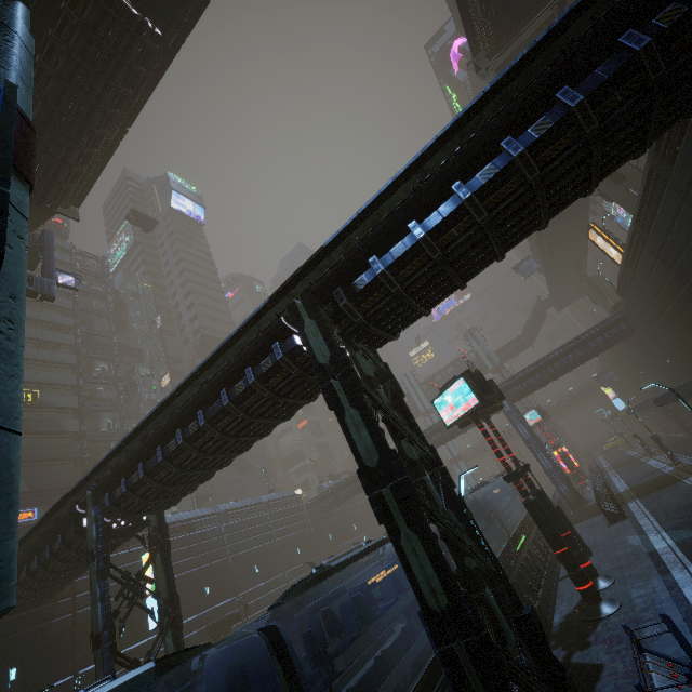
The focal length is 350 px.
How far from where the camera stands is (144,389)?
5044 cm

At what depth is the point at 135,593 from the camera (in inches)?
556

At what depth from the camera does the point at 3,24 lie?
4203 mm

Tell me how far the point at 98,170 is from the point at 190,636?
3331 cm

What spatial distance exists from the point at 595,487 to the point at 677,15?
3140 centimetres

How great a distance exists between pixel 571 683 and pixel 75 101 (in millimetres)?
28036

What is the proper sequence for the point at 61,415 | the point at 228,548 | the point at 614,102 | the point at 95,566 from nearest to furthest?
the point at 614,102
the point at 95,566
the point at 228,548
the point at 61,415

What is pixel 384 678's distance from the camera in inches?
340

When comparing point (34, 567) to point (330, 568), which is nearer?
point (330, 568)

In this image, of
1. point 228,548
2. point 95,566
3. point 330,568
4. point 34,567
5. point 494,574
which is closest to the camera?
point 494,574

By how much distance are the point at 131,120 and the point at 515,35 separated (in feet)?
80.6

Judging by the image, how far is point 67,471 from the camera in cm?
3509

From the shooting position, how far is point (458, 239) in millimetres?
8703

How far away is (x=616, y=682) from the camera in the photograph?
8.53 meters

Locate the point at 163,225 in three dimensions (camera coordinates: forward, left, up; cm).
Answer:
(7656, 4031, 2668)

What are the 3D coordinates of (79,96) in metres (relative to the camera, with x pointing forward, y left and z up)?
(16.86, 12.99, 12.14)

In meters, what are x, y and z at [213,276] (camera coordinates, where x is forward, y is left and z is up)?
(74.69, 28.59, 15.05)

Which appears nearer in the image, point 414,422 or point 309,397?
point 414,422

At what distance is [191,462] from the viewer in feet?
42.8

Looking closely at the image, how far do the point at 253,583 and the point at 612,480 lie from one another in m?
36.2

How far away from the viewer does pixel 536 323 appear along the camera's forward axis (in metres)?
56.8

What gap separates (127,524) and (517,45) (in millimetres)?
35105

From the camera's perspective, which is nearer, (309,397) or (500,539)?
(309,397)
